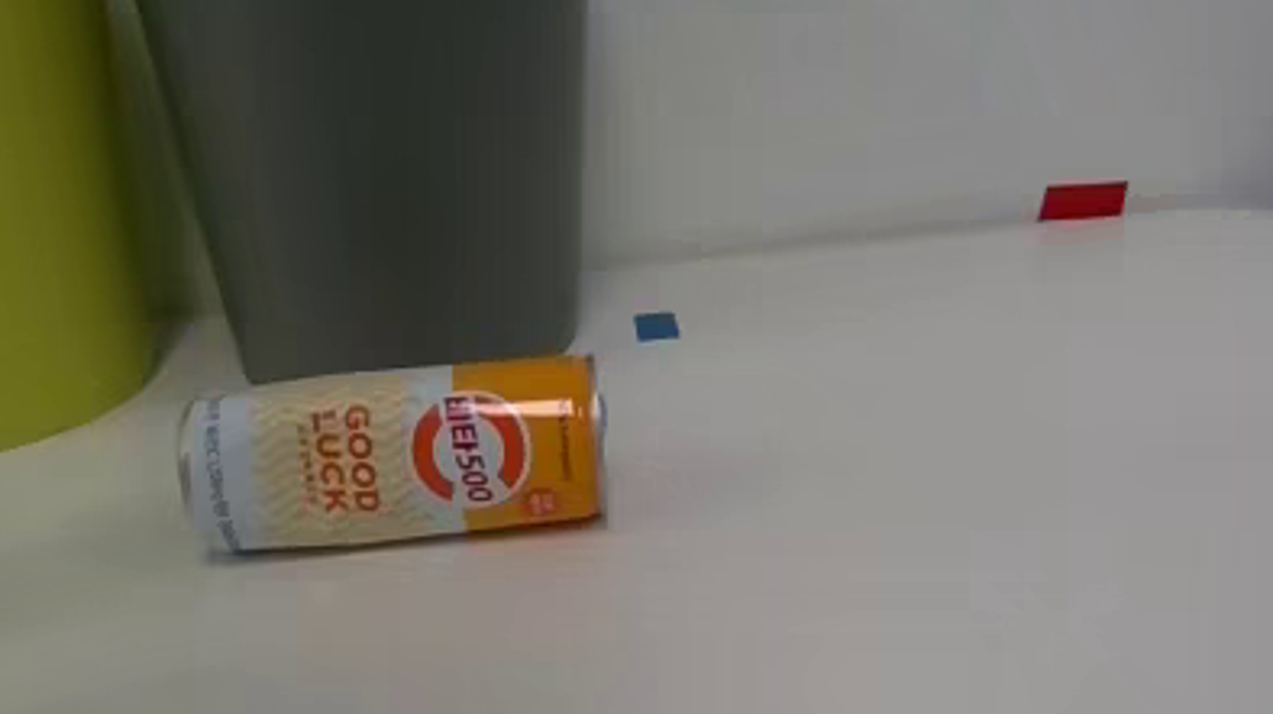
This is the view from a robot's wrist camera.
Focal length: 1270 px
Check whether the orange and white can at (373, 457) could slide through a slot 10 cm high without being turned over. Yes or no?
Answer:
Yes
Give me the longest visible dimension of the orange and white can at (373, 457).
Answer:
Measured along its longest side, the orange and white can at (373, 457) is about 13.0 cm.
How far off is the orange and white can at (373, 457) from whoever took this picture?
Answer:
The orange and white can at (373, 457) sits 39.2 cm from the camera.
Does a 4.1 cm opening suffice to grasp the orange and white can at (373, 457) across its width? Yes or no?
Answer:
No
